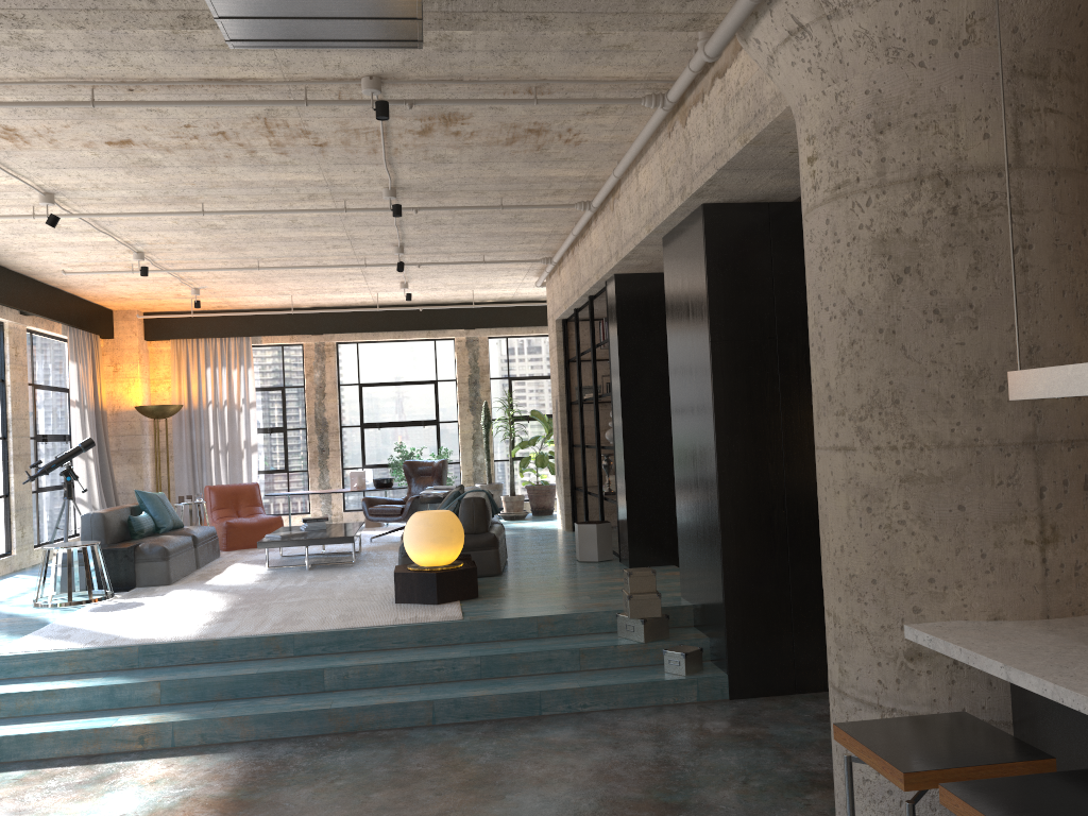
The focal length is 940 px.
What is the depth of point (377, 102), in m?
5.128
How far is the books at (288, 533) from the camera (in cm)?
931.8
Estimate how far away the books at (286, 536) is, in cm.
931.6
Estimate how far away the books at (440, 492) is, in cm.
1026.8
